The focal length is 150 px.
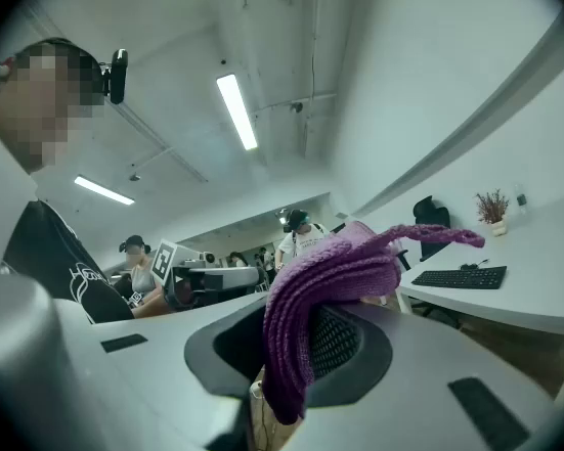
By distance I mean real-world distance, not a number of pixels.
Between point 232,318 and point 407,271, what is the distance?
1106 millimetres

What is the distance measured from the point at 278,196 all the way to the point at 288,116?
5.300 feet

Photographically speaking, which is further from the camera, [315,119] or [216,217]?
[216,217]

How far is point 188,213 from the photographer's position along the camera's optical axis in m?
3.363

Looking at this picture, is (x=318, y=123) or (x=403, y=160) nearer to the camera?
(x=403, y=160)

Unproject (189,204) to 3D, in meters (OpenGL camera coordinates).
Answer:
(-2.198, 0.496, -3.388)

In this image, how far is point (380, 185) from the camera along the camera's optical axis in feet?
5.803

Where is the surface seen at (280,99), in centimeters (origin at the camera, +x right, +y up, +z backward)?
(-3.7, 184.3, -187.6)

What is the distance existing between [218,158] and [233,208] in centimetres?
110.7

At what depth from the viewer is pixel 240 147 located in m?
2.766

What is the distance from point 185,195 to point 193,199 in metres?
0.274

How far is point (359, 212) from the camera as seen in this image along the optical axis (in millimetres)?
2751

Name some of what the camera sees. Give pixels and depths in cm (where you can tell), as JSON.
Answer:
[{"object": "keyboard", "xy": [461, 279]}, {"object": "cloth", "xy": [322, 291], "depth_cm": 8.0}]

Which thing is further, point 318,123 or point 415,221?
point 318,123

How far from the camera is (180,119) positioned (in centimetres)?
172.4

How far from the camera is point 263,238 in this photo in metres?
4.331

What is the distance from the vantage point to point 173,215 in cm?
337.0

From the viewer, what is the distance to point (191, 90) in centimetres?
139.4
